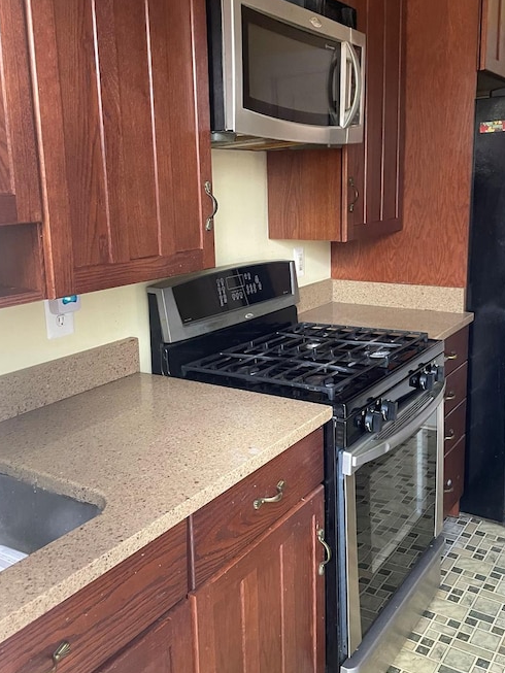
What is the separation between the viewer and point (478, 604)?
2.29 metres

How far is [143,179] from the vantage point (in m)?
1.47

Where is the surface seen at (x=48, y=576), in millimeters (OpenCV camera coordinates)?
(-297, 350, 981)

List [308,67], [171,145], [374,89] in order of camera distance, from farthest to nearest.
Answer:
[374,89]
[308,67]
[171,145]

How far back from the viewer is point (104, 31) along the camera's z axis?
1322 millimetres

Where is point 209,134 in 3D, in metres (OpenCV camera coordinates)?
(-0.11, -0.52, 1.65)

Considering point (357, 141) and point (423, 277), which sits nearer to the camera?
point (357, 141)

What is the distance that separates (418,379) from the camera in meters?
2.04

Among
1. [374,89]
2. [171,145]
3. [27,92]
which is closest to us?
[27,92]

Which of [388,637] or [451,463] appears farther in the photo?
[451,463]

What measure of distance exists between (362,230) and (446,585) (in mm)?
1352

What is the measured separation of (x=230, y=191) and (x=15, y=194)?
1199 mm

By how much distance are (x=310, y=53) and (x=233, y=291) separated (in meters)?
0.79

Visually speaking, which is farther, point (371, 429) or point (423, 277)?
point (423, 277)

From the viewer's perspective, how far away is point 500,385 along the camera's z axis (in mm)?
2656

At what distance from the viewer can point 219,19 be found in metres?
1.58

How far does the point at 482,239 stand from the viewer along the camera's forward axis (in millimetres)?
2590

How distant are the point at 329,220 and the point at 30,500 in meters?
1.51

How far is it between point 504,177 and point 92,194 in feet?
5.79

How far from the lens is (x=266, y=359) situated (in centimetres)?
202

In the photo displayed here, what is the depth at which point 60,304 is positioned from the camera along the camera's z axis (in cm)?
165

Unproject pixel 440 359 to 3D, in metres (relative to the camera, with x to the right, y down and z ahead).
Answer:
(0.65, 0.08, 2.24)

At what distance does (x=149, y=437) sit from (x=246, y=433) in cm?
21
